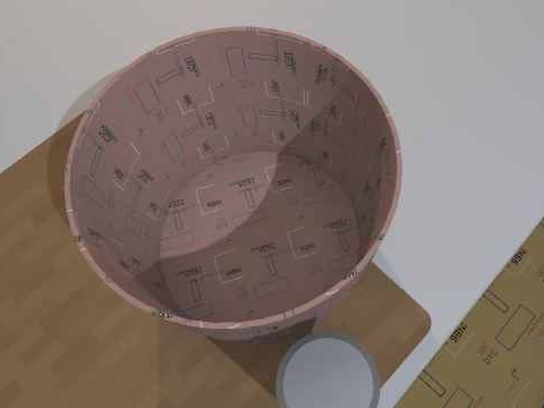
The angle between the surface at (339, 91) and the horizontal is 88°.
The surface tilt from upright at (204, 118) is 3°.
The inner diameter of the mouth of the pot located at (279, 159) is 7.1 in.
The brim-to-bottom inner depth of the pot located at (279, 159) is 5.7 in.
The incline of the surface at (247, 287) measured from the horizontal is 0°.
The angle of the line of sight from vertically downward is 23°.
